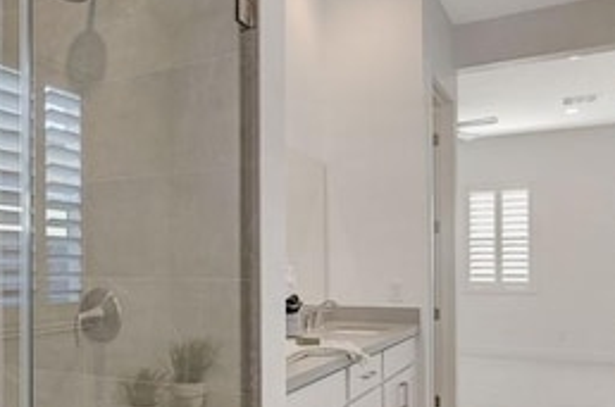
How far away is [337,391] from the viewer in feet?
7.69

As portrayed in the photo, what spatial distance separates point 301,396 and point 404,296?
6.01ft

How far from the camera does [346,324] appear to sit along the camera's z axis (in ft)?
12.3

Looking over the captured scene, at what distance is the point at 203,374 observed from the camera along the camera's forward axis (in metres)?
1.48

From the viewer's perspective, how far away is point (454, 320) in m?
4.52

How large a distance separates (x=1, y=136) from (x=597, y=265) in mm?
7917

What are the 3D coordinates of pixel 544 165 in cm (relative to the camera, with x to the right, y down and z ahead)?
(283, -42, 853)

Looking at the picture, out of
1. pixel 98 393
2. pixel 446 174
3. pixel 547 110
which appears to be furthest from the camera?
pixel 547 110

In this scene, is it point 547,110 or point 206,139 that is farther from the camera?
point 547,110

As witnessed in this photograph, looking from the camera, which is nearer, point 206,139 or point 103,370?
point 103,370

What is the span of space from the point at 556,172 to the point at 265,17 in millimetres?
7394

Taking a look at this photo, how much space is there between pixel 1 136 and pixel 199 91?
2.14 ft

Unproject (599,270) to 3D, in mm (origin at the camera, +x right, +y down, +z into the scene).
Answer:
(3416, 872, 8272)

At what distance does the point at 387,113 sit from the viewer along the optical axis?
3861 millimetres

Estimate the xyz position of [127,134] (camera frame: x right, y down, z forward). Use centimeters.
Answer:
(-42, -16, 139)

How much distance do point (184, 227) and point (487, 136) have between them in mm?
7723

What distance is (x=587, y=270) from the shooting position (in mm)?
8300

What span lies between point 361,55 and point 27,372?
3.12 meters

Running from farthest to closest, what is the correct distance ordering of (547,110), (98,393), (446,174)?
(547,110) → (446,174) → (98,393)

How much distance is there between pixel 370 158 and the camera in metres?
3.88

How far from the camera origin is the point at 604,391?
20.9 feet

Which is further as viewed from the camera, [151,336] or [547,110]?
[547,110]

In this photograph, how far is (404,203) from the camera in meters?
3.77
